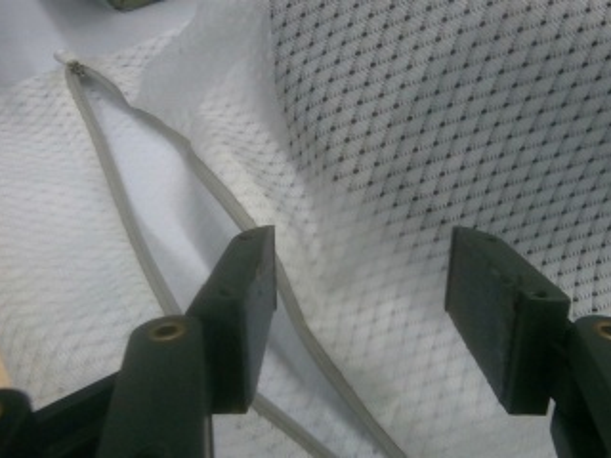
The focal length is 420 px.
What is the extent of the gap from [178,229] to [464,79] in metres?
0.14

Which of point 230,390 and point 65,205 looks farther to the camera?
point 65,205

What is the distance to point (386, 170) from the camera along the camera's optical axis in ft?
0.48

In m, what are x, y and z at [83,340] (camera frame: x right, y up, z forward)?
(-0.080, -0.041, 0.154)

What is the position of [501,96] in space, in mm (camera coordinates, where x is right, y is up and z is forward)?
(63, 42, 129)

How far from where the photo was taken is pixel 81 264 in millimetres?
174

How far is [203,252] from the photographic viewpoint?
0.605 feet

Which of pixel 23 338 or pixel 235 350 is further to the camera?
pixel 23 338

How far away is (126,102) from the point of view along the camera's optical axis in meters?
0.23

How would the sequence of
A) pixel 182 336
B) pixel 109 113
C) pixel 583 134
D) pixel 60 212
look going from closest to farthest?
pixel 182 336, pixel 583 134, pixel 60 212, pixel 109 113

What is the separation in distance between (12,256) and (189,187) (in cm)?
7.7

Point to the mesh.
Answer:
(493,115)

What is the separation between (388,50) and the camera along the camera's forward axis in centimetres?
13.6

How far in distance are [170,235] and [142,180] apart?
0.123ft

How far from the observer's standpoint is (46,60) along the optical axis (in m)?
0.26

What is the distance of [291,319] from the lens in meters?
0.16

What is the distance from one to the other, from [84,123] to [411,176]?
0.18m

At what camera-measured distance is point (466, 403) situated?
14.1 cm
